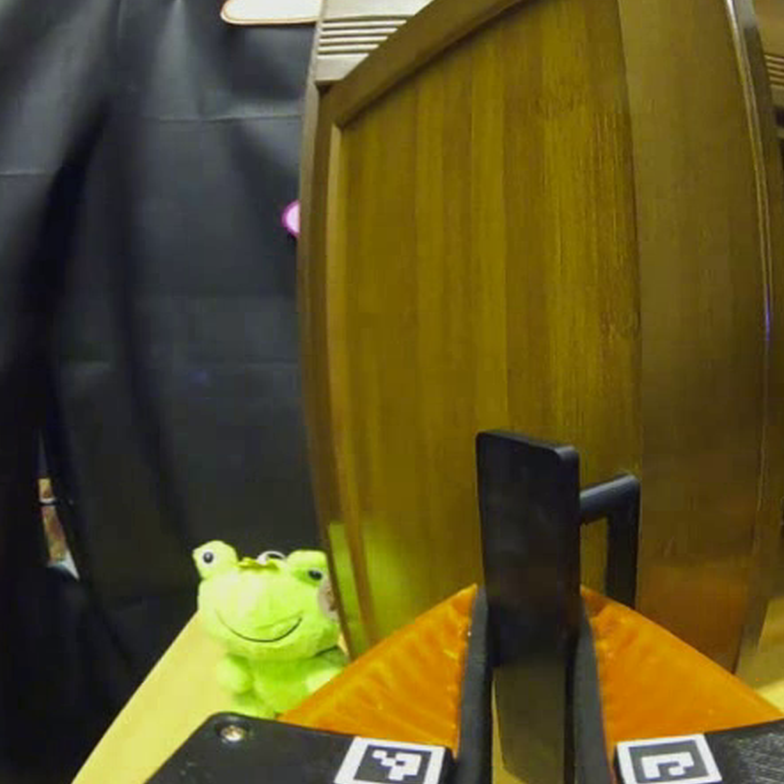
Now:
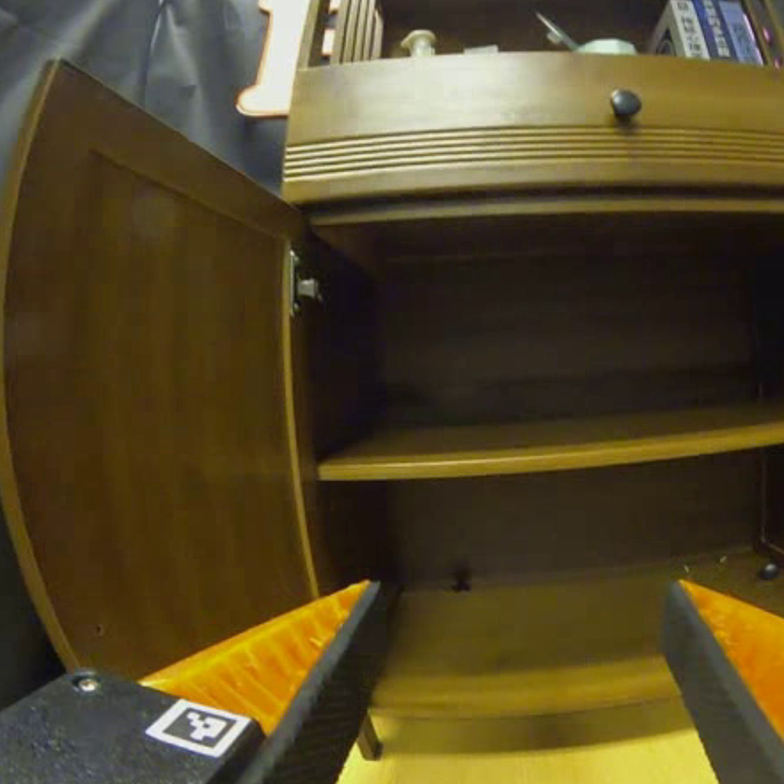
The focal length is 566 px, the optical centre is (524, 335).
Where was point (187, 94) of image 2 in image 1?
[165, 2]
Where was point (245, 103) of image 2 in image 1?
[231, 11]
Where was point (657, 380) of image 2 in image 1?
hidden
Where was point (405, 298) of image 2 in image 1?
hidden
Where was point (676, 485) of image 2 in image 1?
hidden
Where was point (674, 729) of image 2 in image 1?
hidden
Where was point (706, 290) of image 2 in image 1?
hidden
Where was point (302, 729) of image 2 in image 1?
on the gripper
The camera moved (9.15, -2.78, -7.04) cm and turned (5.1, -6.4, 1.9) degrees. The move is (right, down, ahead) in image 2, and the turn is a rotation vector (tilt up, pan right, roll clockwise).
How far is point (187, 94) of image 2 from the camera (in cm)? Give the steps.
In image 1: (165, 2)
Lens distortion: too large to triangulate
Estimated depth ~ 77.6 cm
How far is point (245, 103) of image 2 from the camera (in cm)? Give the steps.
In image 1: (231, 11)
Lens distortion: too large to triangulate
Estimated depth ~ 80.1 cm
